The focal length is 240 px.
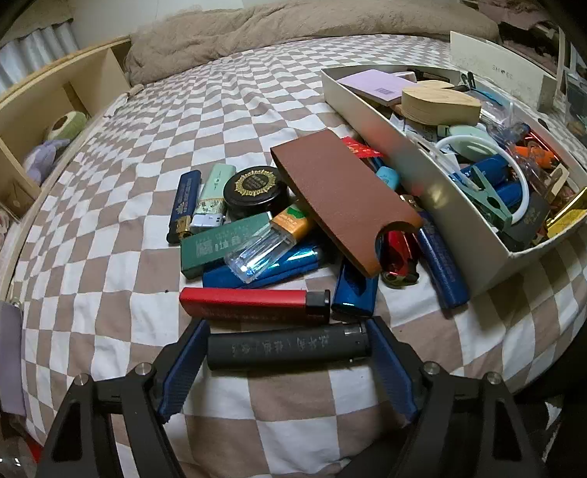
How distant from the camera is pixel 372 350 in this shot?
98mm

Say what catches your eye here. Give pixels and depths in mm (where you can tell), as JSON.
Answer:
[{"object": "black round tin", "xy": [256, 187], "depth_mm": 167}, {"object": "white container", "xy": [369, 110], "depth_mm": 174}, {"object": "wooden shelf", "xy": [34, 118]}, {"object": "brown sleeve", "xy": [341, 192], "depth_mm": 128}, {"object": "dark grey lighter", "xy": [287, 346], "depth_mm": 100}]

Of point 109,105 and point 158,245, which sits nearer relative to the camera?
point 158,245

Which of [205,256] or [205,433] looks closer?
[205,433]

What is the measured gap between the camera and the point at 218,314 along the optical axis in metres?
0.116

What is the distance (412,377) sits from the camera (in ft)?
0.210

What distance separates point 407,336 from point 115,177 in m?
0.360

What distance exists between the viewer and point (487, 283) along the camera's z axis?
3.88 inches

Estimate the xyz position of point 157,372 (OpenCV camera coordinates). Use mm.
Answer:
(-49, 47, 65)

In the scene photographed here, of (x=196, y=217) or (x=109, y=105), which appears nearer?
(x=196, y=217)

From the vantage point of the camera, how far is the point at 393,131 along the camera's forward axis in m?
0.150

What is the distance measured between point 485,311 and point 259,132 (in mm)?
275

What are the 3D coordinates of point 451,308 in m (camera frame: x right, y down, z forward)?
(0.089, 0.037, 0.108)

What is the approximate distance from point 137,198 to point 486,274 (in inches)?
11.56

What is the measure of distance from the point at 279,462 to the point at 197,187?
0.680ft

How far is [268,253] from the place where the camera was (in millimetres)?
129

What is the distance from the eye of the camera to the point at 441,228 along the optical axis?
0.433ft

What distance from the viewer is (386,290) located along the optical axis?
124mm
